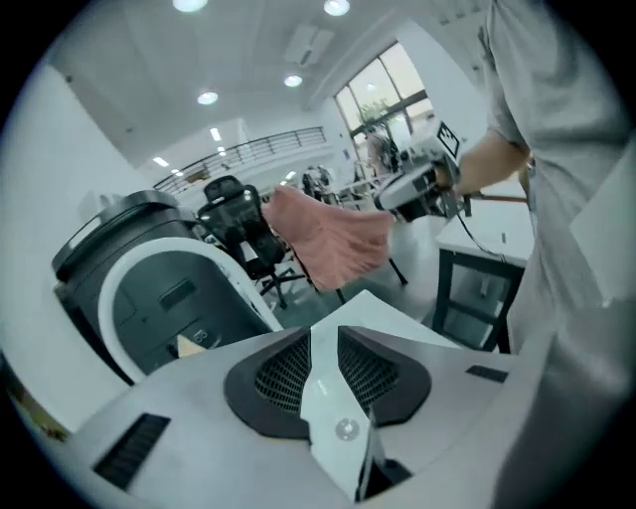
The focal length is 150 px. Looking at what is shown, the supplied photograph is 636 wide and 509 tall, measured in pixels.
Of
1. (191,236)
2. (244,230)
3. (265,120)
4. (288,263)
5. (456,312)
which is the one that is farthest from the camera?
(265,120)

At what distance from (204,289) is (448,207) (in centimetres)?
68.8

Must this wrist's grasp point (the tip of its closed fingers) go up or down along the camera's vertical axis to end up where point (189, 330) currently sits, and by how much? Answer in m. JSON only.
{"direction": "down", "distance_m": 0.203}

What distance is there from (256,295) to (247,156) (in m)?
6.777

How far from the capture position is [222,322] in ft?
1.519

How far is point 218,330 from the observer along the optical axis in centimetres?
44.6

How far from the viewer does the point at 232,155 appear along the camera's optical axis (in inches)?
187.26

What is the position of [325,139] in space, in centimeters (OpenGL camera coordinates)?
(21.1, 517.7, -584.9)

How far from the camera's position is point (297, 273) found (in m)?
1.710

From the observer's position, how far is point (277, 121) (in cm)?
478.7

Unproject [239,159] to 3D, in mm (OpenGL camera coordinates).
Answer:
(-3165, 3703, -4914)

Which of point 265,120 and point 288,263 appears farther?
point 265,120

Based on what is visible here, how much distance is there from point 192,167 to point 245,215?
6.181 meters

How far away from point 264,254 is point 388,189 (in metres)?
1.112

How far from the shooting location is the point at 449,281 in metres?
0.582

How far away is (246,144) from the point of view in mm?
4756

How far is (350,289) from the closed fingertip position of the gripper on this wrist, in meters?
1.183

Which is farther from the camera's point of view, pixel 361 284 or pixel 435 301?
pixel 361 284

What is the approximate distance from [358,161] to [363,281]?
589.1 centimetres

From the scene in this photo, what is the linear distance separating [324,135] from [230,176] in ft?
22.389

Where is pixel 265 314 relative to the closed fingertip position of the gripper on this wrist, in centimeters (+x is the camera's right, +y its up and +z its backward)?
(-9.7, -4.5, -11.6)

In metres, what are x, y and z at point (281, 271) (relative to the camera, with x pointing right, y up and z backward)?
(-0.490, -0.227, -1.843)

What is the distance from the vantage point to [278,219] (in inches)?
28.30

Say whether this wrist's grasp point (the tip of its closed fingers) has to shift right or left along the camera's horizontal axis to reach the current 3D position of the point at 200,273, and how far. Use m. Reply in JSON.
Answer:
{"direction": "left", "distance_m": 0.420}

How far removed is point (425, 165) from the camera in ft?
0.620

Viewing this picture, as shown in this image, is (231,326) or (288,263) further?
(288,263)

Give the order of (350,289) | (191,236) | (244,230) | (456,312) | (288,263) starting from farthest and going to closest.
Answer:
(288,263) > (350,289) > (244,230) > (456,312) > (191,236)
